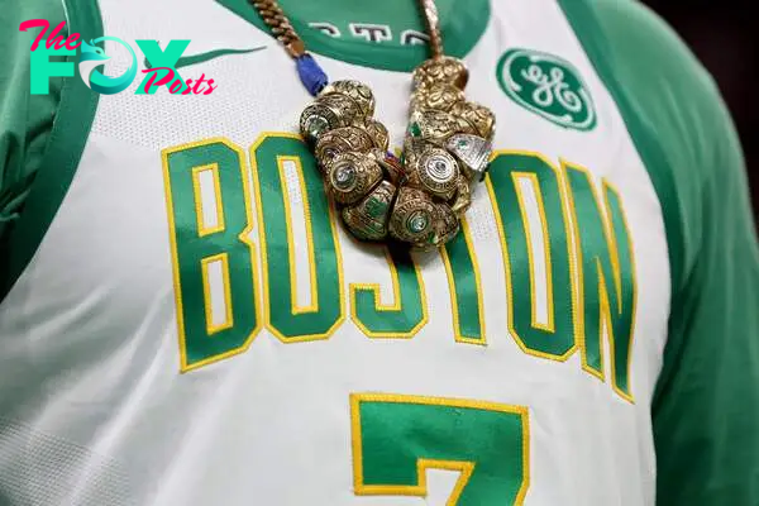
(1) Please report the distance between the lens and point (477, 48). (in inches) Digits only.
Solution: 45.9
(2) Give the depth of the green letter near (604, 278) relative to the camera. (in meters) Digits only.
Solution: 1.121
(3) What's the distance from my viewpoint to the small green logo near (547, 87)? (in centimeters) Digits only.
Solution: 117.4
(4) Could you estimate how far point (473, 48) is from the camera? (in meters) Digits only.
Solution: 1.163
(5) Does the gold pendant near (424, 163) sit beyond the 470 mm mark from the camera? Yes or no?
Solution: Yes.
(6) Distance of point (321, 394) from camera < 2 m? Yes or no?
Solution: Yes.
